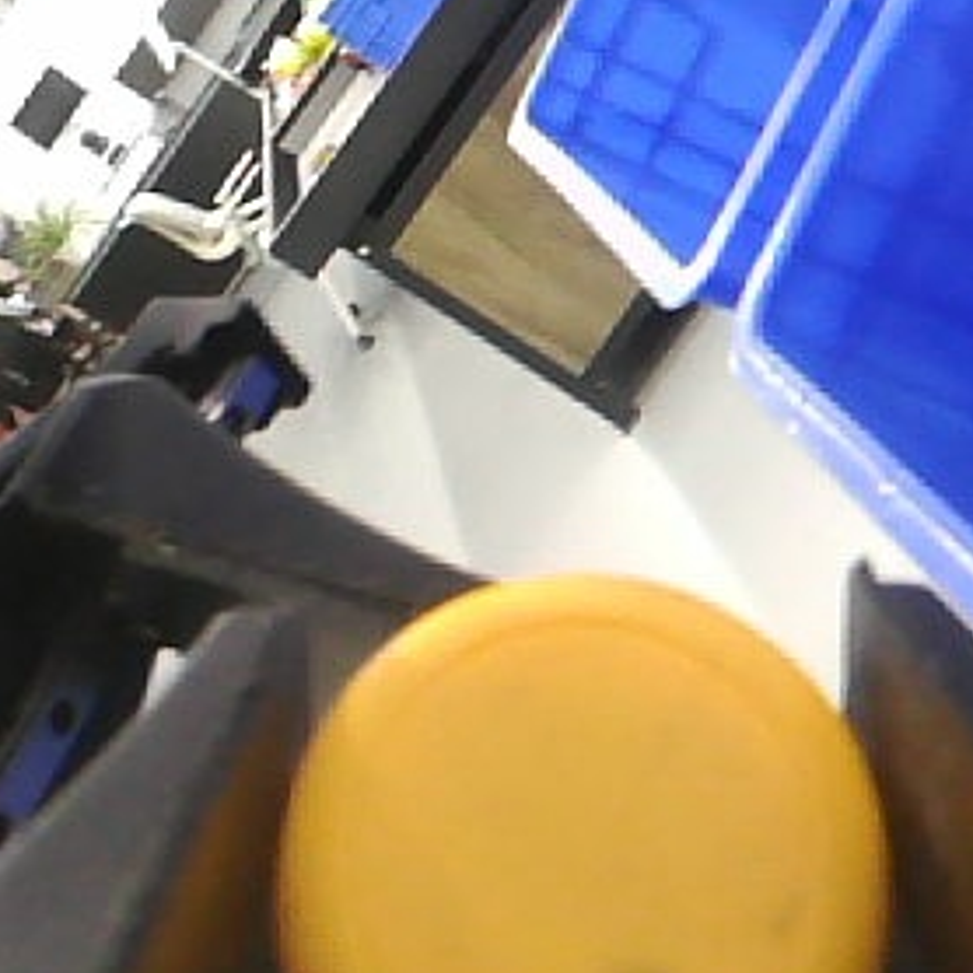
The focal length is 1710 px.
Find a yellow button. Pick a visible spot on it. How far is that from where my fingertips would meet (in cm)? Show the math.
Where the fingertips would meet: pixel (579, 722), depth ~ 11.7 cm
Yellow button: pixel (582, 887), depth ~ 9.8 cm
Forward = object depth - fingertip depth = 9.8 - 11.7 = -1.9 cm
Right of the fingertips ~ 0.0 cm
Down from the fingertips ~ 0.4 cm
Total distance = sqrt(forward**2 + right**2 + down**2) = sqrt((-1.9)**2 + 0.0**2 + 0.4**2) = 1.9 cm
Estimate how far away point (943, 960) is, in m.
0.096
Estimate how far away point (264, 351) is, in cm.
20.8
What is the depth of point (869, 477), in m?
0.410
